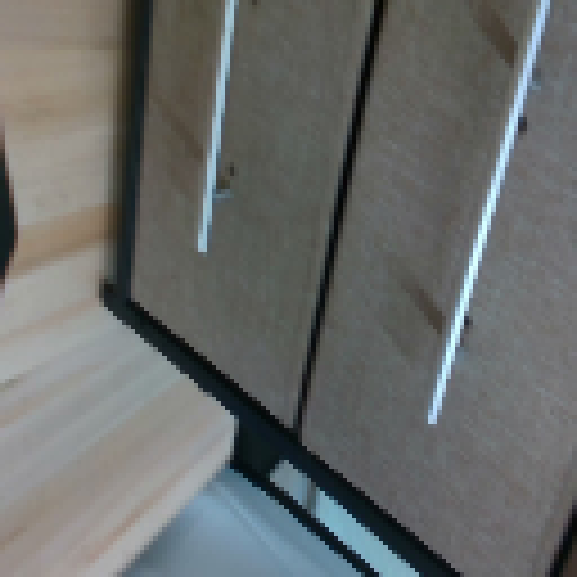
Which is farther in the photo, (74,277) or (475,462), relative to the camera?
(74,277)

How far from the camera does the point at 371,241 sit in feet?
1.349

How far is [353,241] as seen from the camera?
1.372 ft

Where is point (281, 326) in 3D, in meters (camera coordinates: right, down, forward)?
(-0.006, 0.025, 0.463)

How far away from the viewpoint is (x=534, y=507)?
1.250ft

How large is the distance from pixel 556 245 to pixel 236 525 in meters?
0.657

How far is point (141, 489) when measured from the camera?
749 millimetres

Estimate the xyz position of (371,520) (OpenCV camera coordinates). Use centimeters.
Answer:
(6.6, 13.8, 44.2)

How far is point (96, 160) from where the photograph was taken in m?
0.532

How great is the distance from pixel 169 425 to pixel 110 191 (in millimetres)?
298

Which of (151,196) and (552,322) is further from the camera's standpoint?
(151,196)

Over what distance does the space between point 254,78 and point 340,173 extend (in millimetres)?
93

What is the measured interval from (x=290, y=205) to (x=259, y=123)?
5.6cm

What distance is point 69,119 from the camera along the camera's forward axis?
494 mm

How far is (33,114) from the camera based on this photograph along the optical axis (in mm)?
462

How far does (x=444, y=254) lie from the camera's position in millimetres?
385

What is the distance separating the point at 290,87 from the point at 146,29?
15.5 cm

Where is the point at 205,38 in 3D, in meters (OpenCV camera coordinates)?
(-0.069, -0.155, 0.464)

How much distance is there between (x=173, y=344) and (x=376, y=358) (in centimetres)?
19.9

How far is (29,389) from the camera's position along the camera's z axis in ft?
1.753

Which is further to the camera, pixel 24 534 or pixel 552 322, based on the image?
pixel 24 534
